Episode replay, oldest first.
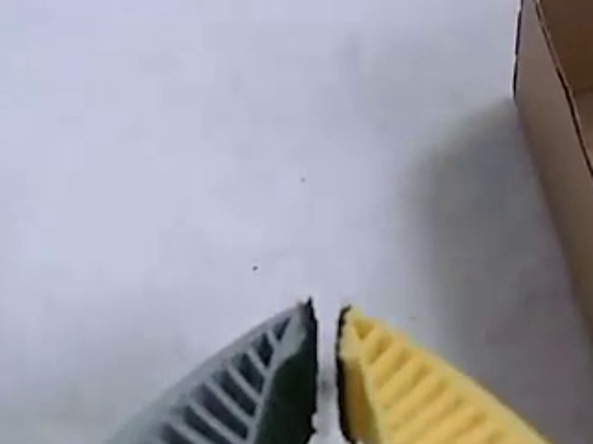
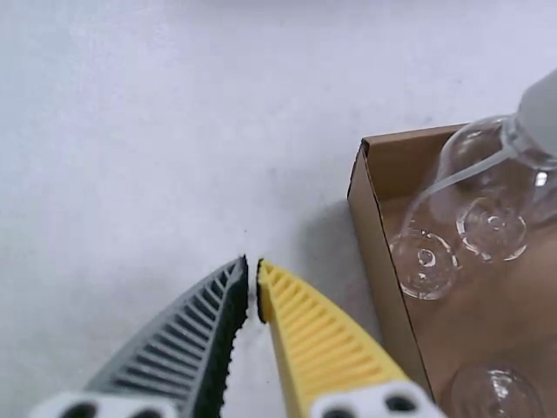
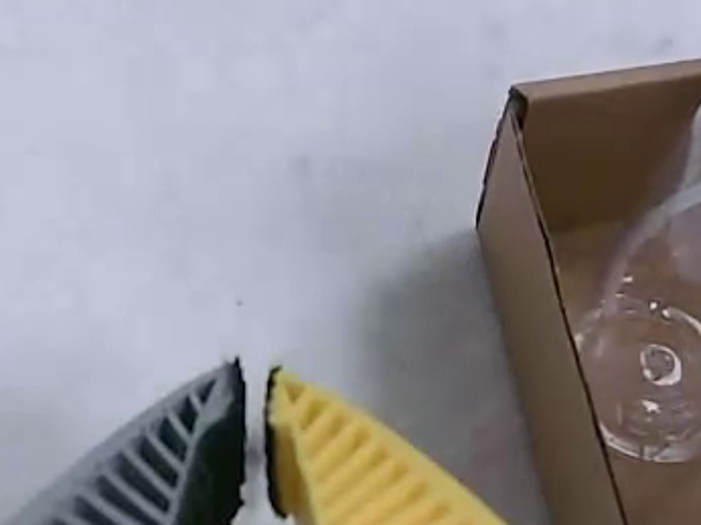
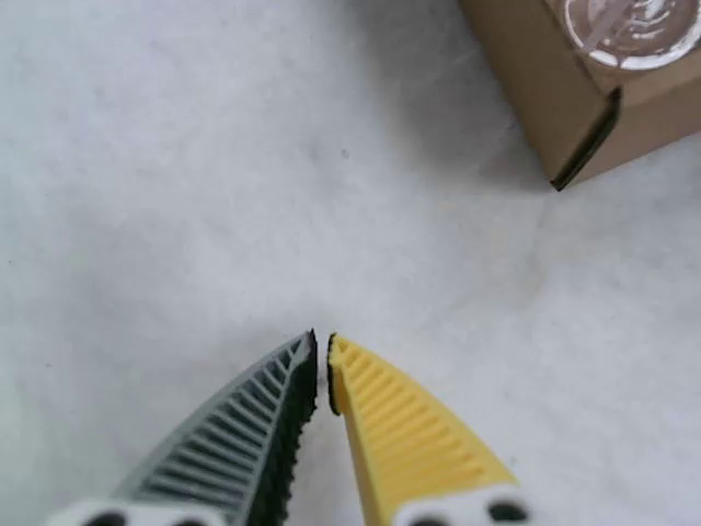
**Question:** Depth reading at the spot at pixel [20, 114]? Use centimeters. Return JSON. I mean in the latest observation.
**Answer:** {"value_cm": 16.8}

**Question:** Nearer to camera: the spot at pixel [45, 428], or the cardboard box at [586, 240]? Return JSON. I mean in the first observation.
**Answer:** {"value": "cardboard box at [586, 240]"}

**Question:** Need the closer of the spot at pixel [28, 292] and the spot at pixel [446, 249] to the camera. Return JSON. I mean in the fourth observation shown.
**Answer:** {"value": "spot at pixel [446, 249]"}

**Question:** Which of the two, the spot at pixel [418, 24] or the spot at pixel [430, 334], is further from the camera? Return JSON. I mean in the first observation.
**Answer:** {"value": "spot at pixel [418, 24]"}

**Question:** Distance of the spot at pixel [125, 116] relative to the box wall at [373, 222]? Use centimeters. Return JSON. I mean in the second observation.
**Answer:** {"value_cm": 17.0}

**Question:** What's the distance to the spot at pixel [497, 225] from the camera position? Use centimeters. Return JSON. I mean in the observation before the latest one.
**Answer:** {"value_cm": 19.4}

